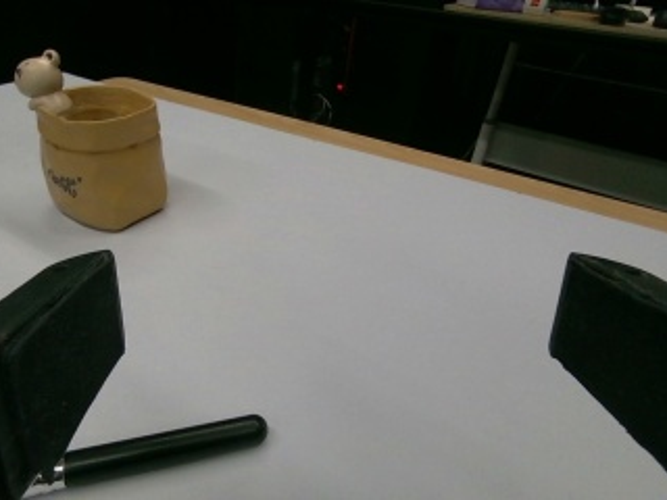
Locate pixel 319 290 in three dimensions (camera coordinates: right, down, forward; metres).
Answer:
(-0.008, 0.024, 0.264)

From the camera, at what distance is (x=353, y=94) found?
199.0cm

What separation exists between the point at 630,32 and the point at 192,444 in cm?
112.1

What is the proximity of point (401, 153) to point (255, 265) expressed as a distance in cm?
28.5

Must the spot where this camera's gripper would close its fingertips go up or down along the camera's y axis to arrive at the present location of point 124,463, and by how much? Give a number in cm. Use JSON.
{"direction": "down", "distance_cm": 7.0}

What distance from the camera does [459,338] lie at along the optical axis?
243mm

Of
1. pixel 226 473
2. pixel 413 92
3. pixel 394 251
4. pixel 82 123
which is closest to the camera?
pixel 226 473

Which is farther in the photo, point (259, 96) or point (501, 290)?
point (259, 96)

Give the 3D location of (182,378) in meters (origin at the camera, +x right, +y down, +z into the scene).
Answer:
(-0.069, 0.058, 0.201)

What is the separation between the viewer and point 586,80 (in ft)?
4.777

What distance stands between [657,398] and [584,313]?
0.017m

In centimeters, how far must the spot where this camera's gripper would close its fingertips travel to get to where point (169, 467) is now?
11.1

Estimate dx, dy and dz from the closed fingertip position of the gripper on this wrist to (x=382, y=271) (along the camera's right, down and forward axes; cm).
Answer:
(3.1, 0.7, 17.4)

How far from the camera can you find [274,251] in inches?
11.55

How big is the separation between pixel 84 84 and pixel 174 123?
20.1 centimetres

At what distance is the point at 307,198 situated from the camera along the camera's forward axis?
14.06 inches

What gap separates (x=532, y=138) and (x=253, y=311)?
1.560 metres

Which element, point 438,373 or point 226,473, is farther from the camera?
point 438,373

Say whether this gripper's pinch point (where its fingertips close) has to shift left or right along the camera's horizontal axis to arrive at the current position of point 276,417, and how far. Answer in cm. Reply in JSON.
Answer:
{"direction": "left", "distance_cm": 2.3}

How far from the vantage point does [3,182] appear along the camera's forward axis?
331 mm

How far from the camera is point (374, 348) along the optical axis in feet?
0.755

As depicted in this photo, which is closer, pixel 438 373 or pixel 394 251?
pixel 438 373

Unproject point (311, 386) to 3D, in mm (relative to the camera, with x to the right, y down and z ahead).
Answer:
(-10, 62, 206)

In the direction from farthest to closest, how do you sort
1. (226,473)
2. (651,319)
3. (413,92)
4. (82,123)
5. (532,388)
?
1. (413,92)
2. (82,123)
3. (532,388)
4. (226,473)
5. (651,319)

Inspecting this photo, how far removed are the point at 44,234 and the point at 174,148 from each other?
0.162m

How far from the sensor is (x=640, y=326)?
0.238ft

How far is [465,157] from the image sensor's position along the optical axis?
5.804 feet
